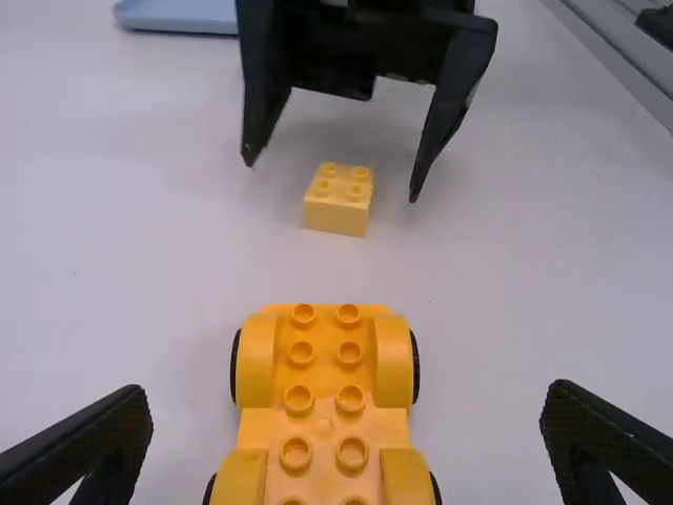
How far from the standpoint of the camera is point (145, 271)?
7.52 inches

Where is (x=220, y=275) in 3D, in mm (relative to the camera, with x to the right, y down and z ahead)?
(-59, 9, 192)

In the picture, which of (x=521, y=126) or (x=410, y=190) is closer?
(x=410, y=190)

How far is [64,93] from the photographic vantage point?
0.314 metres

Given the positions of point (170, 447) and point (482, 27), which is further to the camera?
point (482, 27)

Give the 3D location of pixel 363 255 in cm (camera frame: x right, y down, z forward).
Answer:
(0.9, -0.1, 20.6)

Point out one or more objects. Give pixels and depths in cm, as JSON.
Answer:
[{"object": "block", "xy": [339, 201], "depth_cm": 20.2}]

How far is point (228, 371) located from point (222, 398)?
11 mm

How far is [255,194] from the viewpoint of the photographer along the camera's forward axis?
236mm

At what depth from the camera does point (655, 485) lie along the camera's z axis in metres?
0.062

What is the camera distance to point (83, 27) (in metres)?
0.416

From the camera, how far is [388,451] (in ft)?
0.382

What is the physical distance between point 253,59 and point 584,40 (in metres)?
0.422

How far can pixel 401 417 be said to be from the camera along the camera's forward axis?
5.01 inches

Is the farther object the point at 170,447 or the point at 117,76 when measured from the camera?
the point at 117,76

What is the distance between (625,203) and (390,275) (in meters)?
0.161

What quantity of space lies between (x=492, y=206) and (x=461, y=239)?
0.038 meters

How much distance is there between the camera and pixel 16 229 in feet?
0.678
